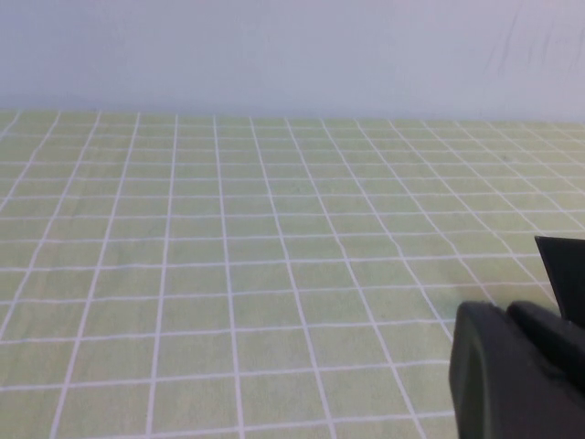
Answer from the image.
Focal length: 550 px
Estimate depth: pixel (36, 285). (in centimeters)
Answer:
It's about 39.9cm away.
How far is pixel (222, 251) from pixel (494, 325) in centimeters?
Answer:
They're about 36.8cm apart.
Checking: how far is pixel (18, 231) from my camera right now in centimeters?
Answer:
45.9cm.
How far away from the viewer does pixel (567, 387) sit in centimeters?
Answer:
Its depth is about 8.1cm.
